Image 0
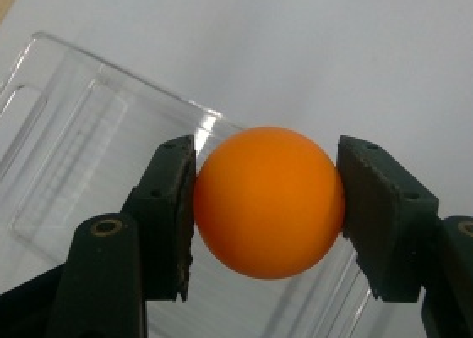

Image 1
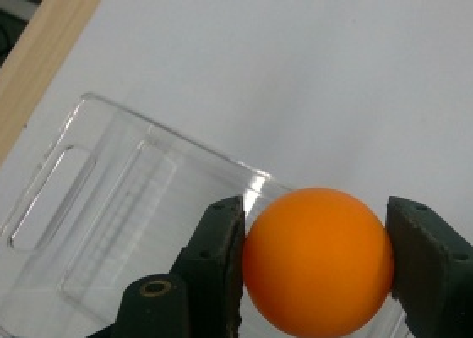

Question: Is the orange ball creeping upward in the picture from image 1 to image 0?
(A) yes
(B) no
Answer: (A)

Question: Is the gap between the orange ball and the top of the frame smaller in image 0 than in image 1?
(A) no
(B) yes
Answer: (B)

